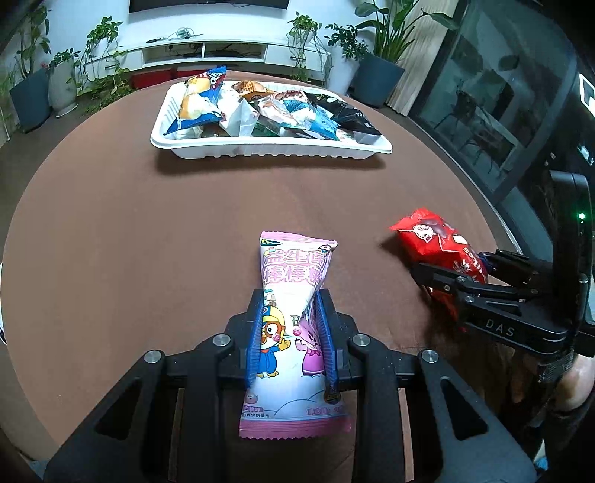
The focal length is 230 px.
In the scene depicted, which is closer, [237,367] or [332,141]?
[237,367]

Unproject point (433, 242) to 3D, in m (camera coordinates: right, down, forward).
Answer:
(0.126, 0.001, 0.181)

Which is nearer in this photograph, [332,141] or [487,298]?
[487,298]

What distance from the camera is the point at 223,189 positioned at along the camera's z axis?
8.66 inches

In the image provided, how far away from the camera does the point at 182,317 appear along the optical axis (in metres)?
0.145

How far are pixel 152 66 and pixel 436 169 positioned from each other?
2.347 m

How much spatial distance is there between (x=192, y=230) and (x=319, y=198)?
5.25 inches

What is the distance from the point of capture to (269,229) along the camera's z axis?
0.205 meters

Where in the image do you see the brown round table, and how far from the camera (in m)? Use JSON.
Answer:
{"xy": [149, 237], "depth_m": 0.170}

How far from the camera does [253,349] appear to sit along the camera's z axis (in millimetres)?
80

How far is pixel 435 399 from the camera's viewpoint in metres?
0.047

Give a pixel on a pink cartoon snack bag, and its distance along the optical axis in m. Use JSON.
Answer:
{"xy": [294, 267], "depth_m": 0.132}

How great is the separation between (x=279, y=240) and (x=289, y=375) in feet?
0.281

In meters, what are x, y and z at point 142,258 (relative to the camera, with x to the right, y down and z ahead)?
(-0.121, 0.014, 0.160)

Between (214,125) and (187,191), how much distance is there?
3.66 inches

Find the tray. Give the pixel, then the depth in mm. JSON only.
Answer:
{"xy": [260, 150], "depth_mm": 245}

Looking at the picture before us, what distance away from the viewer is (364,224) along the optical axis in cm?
24.2

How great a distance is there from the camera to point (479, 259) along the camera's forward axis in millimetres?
160

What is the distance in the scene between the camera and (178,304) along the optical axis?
0.490 feet

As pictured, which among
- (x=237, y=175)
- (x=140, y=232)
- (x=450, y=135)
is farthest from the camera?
(x=450, y=135)
